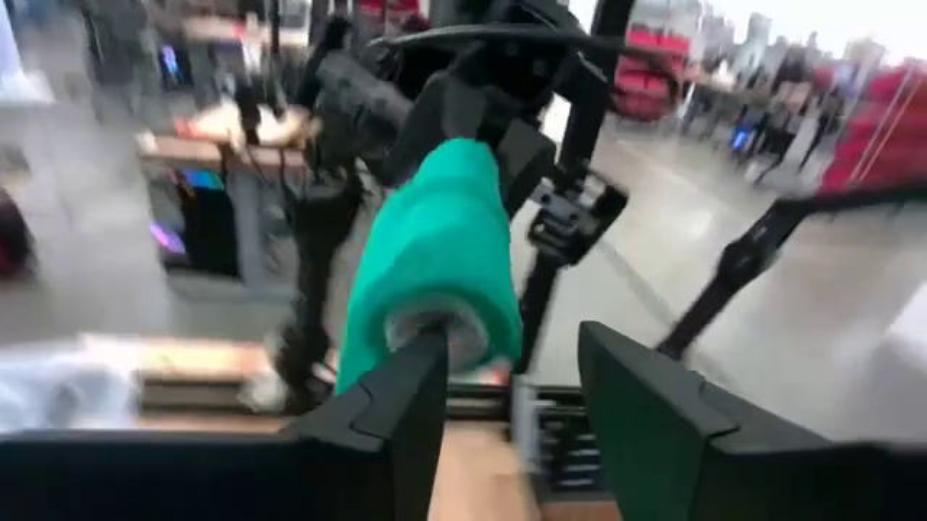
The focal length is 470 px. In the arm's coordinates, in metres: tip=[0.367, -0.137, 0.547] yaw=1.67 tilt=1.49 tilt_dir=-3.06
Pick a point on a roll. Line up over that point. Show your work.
Roll: pixel (435, 246)
Spot straight below the gripper: below the image
Offset right in the image ~ -0.021 m
Offset up in the image ~ 0.028 m
Image right, in the arm's axes = (cos(yaw), sin(yaw)) = (cos(1.67), sin(1.67)) = (-0.099, 0.995)
Image up, in the arm's axes = (-sin(yaw), cos(yaw)) = (-0.995, -0.099)
Move = offset right * image right + offset up * image up = -0.021 * (-0.099, 0.995) + 0.028 * (-0.995, -0.099) = (-0.026, -0.024) m
Target = tip + move = (0.367, -0.137) + (-0.026, -0.024) = (0.341, -0.161) m
Distance to move = sqrt((-0.026)**2 + (-0.024)**2) = 0.035 m
Lined up to begin with (within 0.02 m)? 0.035 >= 0.02, so no
